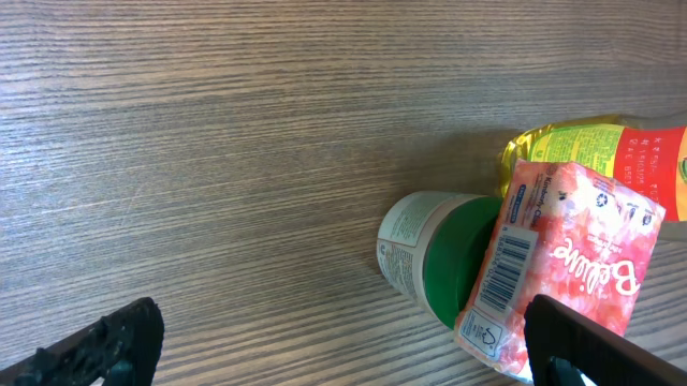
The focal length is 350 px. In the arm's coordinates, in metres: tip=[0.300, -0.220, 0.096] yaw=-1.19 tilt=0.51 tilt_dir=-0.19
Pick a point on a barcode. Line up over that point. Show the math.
Barcode: pixel (501, 283)
Where the gripper would land: (286, 246)
Offset right in the picture ≈ 0.060 m
Offset up in the picture ≈ 0.002 m
Picture right, in the arm's axes = (cos(yaw), sin(yaw)) = (cos(-1.19), sin(-1.19)) = (0.372, -0.928)
Picture up, in the arm's axes = (-sin(yaw), cos(yaw)) = (0.928, 0.372)
Move = offset right × picture right + offset up × picture up = 0.060 × (0.372, -0.928) + 0.002 × (0.928, 0.372) = (0.024, -0.055) m
New position = tip + move = (0.300, -0.220) + (0.024, -0.055) = (0.324, -0.275) m
Length of the move = √(0.024² + (-0.055)²) = 0.060 m
Lined up to begin with (within 0.02 m)? 0.060 ≥ 0.02, so no
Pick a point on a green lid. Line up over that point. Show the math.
Green lid: pixel (458, 245)
Where the gripper would land: (286, 246)
Offset right in the picture ≈ 0.059 m
Offset up in the picture ≈ 0.012 m
Picture right, in the arm's axes = (cos(yaw), sin(yaw)) = (cos(-1.19), sin(-1.19)) = (0.372, -0.928)
Picture up, in the arm's axes = (-sin(yaw), cos(yaw)) = (0.928, 0.372)
Move = offset right × picture right + offset up × picture up = 0.059 × (0.372, -0.928) + 0.012 × (0.928, 0.372) = (0.033, -0.050) m
New position = tip + move = (0.300, -0.220) + (0.033, -0.050) = (0.333, -0.270) m
Length of the move = √(0.033² + (-0.050)²) = 0.060 m
Lined up to begin with (within 0.02 m)? 0.060 ≥ 0.02, so no
